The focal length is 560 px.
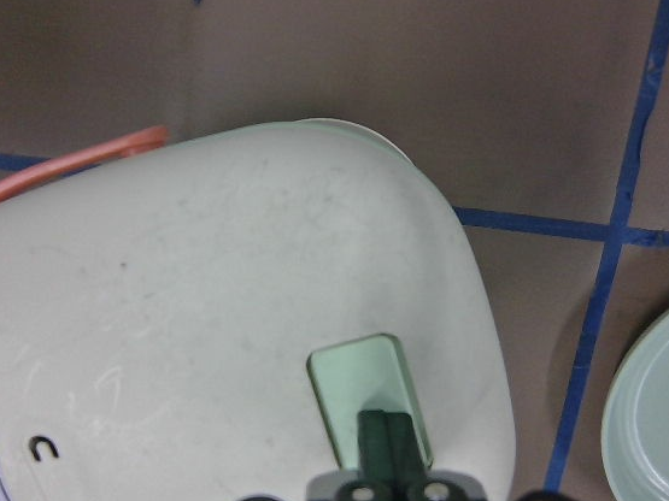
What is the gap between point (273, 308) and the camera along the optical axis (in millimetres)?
144

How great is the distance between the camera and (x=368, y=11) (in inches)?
11.59

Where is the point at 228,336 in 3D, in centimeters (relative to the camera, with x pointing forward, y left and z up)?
(14.7, 2.8, -2.3)

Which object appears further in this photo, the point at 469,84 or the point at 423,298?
the point at 469,84

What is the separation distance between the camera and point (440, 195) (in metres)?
0.158

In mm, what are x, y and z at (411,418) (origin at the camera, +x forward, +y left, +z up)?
(152, -21, -46)

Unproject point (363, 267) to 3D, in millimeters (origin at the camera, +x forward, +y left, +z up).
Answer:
(142, -7, -4)

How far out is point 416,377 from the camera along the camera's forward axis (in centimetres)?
14.9

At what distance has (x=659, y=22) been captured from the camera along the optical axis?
283 millimetres

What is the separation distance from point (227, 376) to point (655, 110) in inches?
10.69

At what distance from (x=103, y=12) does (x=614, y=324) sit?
344mm

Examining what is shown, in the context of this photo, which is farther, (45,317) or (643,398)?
(643,398)

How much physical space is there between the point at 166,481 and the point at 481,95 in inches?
9.54

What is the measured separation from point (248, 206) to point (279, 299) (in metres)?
0.025

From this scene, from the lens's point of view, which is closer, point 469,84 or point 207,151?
point 207,151

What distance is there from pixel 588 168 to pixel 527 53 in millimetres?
72

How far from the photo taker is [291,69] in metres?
0.306

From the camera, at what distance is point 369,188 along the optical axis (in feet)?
0.465

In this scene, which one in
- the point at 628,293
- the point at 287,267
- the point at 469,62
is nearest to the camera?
the point at 287,267

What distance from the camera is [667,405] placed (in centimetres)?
33.1

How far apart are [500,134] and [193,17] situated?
0.180 meters

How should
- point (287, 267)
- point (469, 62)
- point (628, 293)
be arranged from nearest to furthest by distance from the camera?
point (287, 267) → point (469, 62) → point (628, 293)

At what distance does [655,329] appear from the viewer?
0.311m
